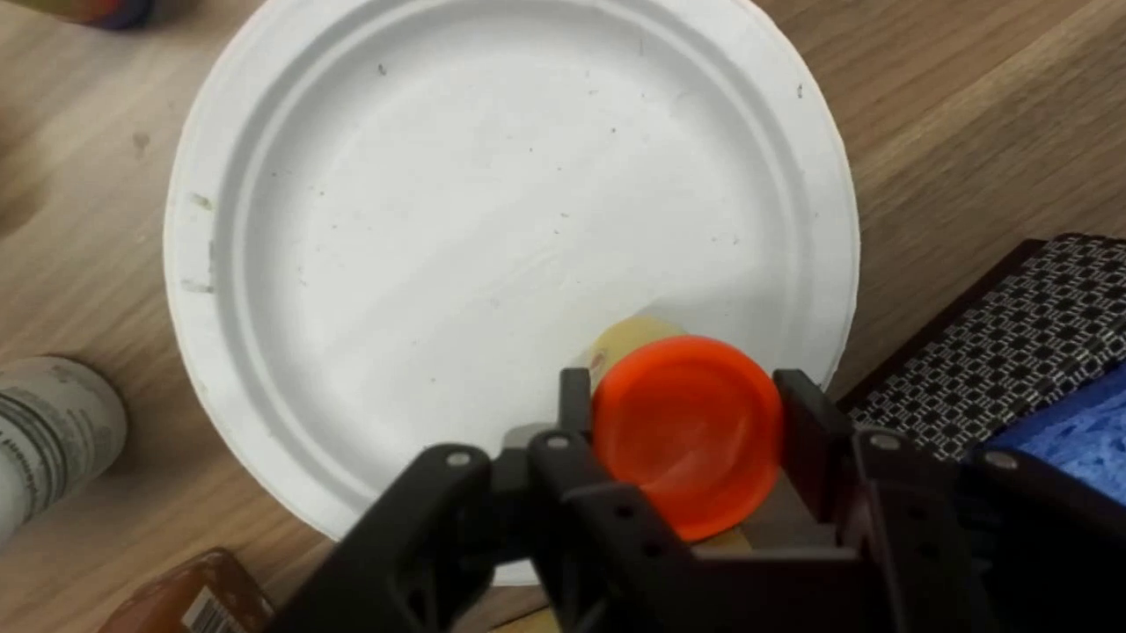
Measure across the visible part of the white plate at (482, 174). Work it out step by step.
True size ≈ 20.9 cm
Opposite edges: (173, 311), (824, 102)
Size in pixels = √((824 − 173)² + (311 − 102)²) = 684 px
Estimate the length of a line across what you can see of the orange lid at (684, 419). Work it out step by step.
True size ≈ 4.7 cm
Opposite edges: (619, 361), (766, 492)
Size in pixels = √((766 − 619)² + (492 − 361)²) = 197 px
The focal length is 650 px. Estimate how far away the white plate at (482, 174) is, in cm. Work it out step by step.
Depth = focal length × true size / size in pixels = 650 × 20.9 / 684 = 19.9 cm
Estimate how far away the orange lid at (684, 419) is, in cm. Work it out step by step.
Depth = focal length × true size / size in pixels = 650 × 4.7 / 197 = 15.5 cm
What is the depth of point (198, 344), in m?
0.201
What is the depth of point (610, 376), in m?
0.152
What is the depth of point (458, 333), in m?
0.227
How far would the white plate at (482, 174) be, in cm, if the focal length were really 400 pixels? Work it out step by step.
Depth = focal length × true size / size in pixels = 400 × 20.9 / 684 = 12.2 cm
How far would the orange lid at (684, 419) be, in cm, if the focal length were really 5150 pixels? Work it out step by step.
Depth = focal length × true size / size in pixels = 5150 × 4.7 / 197 = 122.9 cm
